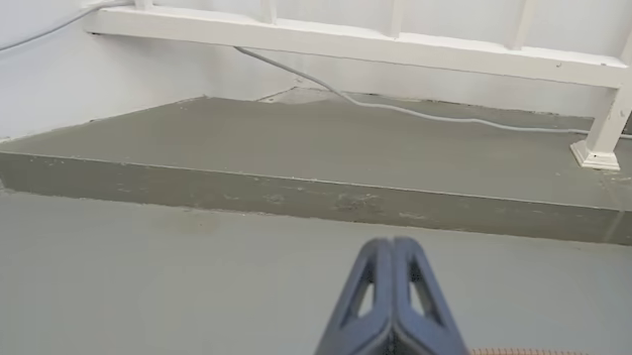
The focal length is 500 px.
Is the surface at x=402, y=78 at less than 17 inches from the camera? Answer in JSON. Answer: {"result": false}
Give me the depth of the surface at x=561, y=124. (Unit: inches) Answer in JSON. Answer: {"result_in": 39.3}
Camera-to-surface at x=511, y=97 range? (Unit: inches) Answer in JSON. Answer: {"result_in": 41.2}
